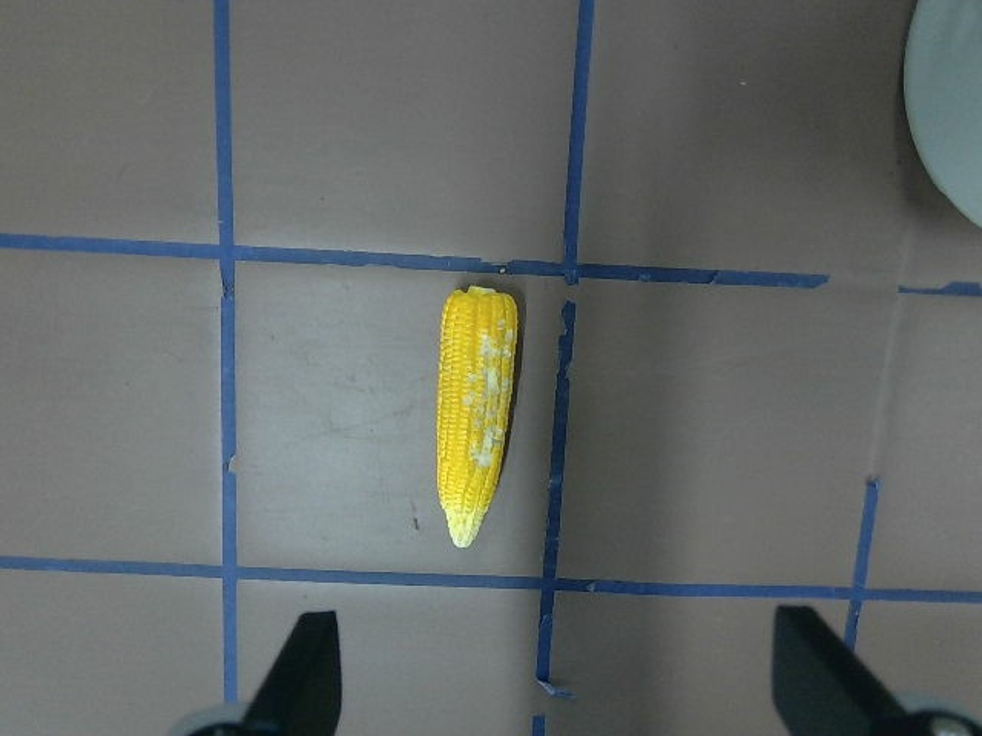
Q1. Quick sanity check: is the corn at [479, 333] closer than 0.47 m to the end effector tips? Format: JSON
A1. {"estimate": true}

